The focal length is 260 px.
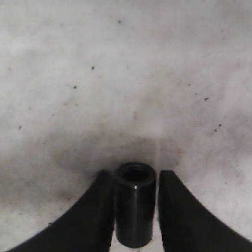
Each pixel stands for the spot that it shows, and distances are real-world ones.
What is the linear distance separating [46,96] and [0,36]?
0.98 inches

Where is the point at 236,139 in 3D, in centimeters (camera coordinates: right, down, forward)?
(5.5, 0.7, 12.9)

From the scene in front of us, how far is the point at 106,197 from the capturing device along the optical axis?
92 millimetres

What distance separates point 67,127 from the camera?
105 mm

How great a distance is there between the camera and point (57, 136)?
0.11m

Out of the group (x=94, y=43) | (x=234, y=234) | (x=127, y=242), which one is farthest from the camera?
(x=127, y=242)

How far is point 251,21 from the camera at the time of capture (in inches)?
4.09

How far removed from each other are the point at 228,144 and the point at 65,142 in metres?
0.08

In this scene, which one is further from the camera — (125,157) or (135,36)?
(125,157)

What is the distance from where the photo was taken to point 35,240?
0.07m

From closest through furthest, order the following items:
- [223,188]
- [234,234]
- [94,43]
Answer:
[234,234]
[94,43]
[223,188]

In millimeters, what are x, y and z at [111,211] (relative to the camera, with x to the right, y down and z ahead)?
(-6, 33, 104)

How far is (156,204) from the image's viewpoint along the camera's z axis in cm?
13.1

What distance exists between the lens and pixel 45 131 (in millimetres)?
104

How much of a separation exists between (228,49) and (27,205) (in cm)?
10.9

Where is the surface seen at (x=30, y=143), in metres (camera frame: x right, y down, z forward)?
(-0.038, 0.007, 0.104)

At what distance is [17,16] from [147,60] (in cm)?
4.8

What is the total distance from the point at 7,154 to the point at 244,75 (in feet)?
0.34

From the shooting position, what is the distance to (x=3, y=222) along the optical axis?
11.7 centimetres

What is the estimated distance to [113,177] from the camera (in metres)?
0.11

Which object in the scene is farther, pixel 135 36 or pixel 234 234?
pixel 135 36

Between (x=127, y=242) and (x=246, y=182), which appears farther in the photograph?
(x=246, y=182)
